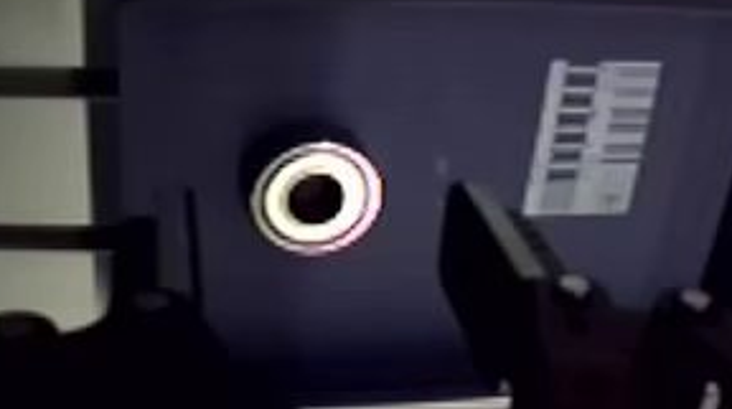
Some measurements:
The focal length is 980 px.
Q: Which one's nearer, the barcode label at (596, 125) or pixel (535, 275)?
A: pixel (535, 275)
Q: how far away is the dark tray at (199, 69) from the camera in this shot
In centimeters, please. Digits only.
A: 24.5
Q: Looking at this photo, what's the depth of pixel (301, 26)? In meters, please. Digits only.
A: 0.246
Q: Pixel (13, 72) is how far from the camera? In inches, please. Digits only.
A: 9.7
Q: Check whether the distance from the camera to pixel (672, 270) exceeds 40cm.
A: No
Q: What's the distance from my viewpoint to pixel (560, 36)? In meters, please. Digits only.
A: 0.262
